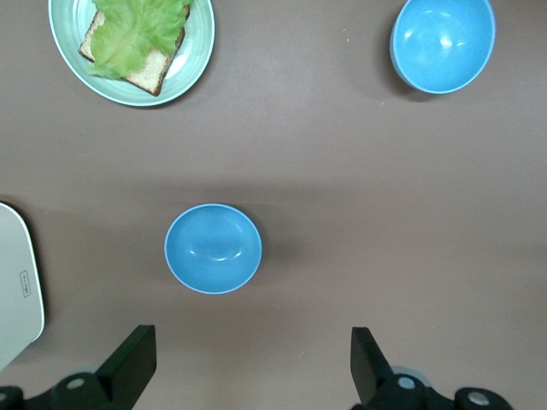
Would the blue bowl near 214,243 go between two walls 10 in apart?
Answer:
yes
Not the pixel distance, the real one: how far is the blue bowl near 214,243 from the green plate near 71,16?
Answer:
approx. 13.8 in
